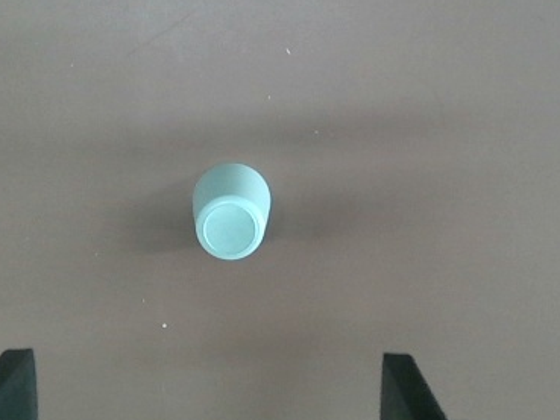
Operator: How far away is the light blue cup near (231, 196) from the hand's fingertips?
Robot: 325 millimeters
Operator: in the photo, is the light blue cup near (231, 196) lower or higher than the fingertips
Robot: higher
